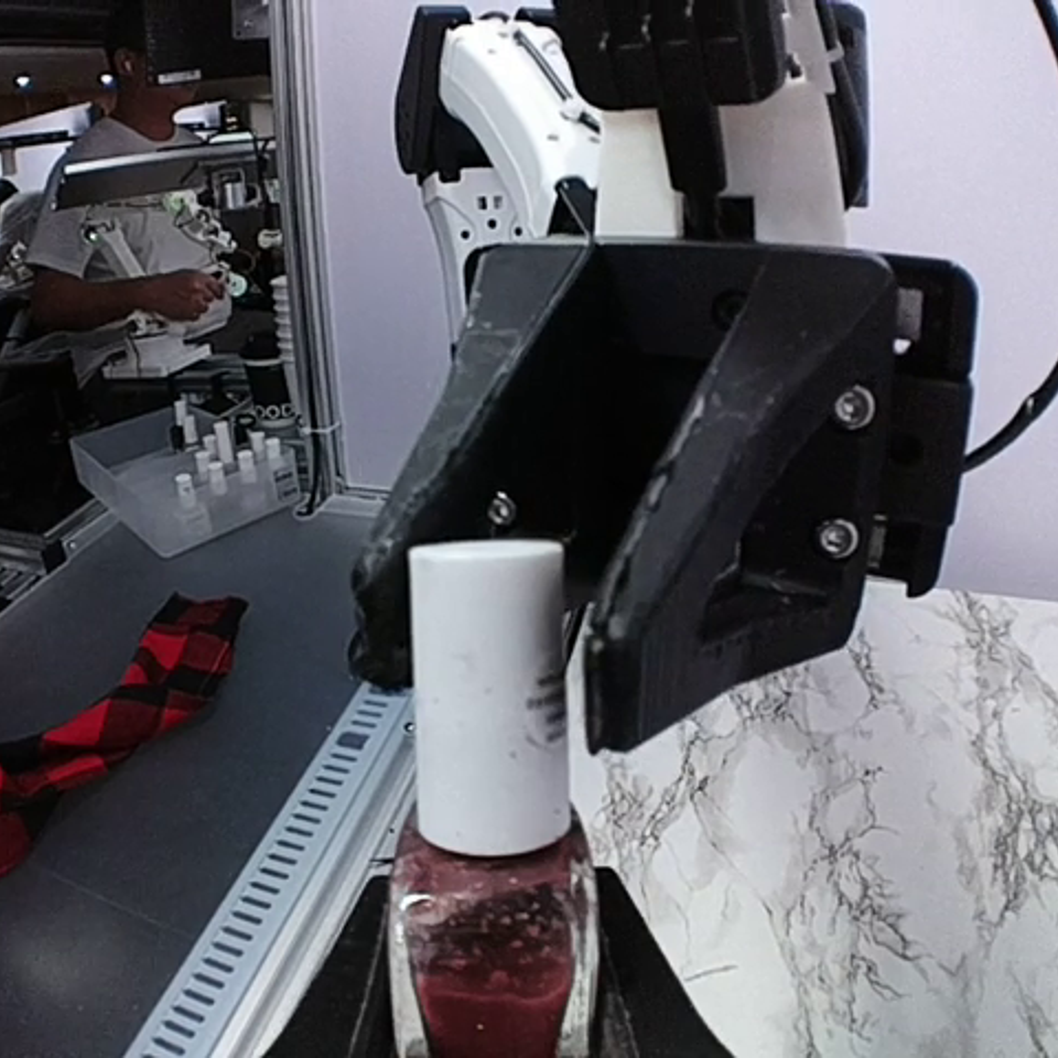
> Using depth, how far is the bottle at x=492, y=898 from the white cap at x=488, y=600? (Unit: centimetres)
about 2.9 centimetres
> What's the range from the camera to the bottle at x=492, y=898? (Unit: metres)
about 0.067 metres
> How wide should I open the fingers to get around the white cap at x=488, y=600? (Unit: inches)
about 0.6 inches
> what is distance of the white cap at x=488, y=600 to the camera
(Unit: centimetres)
about 6.9 centimetres
